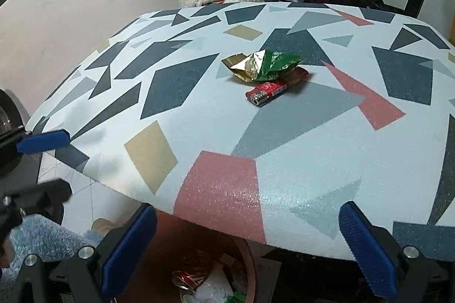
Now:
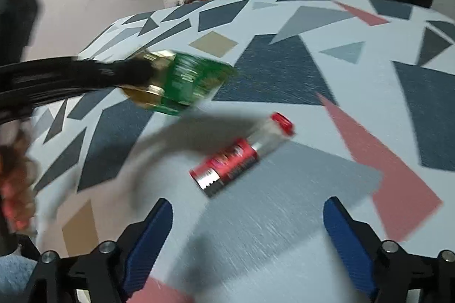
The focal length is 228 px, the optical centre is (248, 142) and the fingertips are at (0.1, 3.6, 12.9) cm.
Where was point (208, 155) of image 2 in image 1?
[256, 85]
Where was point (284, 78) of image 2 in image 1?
[298, 52]
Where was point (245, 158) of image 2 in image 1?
[281, 86]
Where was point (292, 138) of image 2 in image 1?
[307, 80]
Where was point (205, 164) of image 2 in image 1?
[256, 89]
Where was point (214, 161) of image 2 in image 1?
[262, 86]
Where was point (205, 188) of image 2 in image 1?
[256, 102]
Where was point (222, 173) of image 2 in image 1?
[268, 92]
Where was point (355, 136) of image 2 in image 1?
[347, 81]
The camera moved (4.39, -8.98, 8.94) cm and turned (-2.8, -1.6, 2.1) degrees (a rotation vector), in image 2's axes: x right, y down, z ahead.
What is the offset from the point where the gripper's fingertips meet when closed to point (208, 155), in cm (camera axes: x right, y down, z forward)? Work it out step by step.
Same point in image 1: (256, 85)
Lens distortion: small
Corrected for the turn = (256, 85) rotated by (2.8, 1.6, -2.1) degrees = (260, 73)
Disparity in y = 73 − 155 = -82 px
Pixels from centre = 73 − 142 = -69 px
Depth = (focal length × move down − pixels from centre × move ahead) ÷ disparity = (228 × (-8.98) − (-69) × 8.94) ÷ (-82) = (-2047.44 − (-616.86)) ÷ (-82) = -1430.58 ÷ (-82) = 17.4 cm
Right of the camera = (x − centre x) × depth ÷ focal length = (208 − 248) × 17.4 ÷ 228 = -3.1 cm
Down from the camera = (y − centre y) × depth ÷ focal length = (155 − 142) × 17.4 ÷ 228 = 1.0 cm
Offset = (right, down, depth) − fingertips = (-3.1, 1.0, 17.4) − (0.1, 3.6, 12.9) = (-3.2, -2.6, 4.5) cm
Between the fingers? no
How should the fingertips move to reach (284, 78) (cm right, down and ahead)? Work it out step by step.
Same point in image 1: (298, 52)
Lens distortion: too large to triangulate
Estimated depth ≈ 22.3 cm
Right of the camera ≈ 3.6 cm
Down from the camera ≈ -6.5 cm
Offset = (right, down, depth) − fingertips = (3.6, -6.5, 22.3) − (0.1, 3.6, 12.9) = (3.5, -10.1, 9.4) cm
Between the fingers? no
